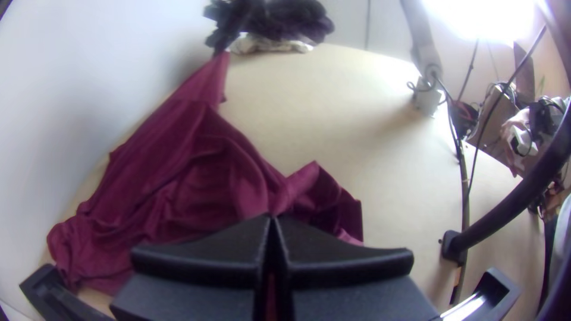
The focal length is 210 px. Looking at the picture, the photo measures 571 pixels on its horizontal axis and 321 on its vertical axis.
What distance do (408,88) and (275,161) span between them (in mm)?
430

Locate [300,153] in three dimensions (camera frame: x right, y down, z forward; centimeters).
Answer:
(4.9, -1.9, 33.9)

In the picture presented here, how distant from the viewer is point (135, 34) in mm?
453

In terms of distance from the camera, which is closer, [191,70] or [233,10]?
[233,10]

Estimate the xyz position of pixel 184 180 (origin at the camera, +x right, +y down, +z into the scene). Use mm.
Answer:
(-147, 27, 328)

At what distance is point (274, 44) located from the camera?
611 millimetres

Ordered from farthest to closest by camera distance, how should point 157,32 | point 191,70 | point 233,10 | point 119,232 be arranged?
point 191,70 > point 157,32 > point 233,10 > point 119,232

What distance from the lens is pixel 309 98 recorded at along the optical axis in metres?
0.43

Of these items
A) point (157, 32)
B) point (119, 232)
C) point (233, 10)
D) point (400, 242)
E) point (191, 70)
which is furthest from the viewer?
point (191, 70)

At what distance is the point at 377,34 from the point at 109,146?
1.78 m

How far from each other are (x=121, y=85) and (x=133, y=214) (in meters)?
0.46

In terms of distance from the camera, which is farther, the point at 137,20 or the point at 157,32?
the point at 157,32

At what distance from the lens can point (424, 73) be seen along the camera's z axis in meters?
0.33

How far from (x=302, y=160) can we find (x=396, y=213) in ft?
0.56

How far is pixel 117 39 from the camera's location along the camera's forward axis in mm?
405

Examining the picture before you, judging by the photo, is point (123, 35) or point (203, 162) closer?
point (203, 162)

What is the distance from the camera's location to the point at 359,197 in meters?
0.27

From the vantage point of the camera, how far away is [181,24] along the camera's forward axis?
23.20 inches

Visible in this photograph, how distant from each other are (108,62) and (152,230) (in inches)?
20.95

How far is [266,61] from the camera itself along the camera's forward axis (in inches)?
23.14

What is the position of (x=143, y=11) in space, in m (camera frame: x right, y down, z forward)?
(-0.417, -0.501, 0.429)

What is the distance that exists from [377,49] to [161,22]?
150.0 cm

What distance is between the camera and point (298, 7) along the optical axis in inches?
19.98
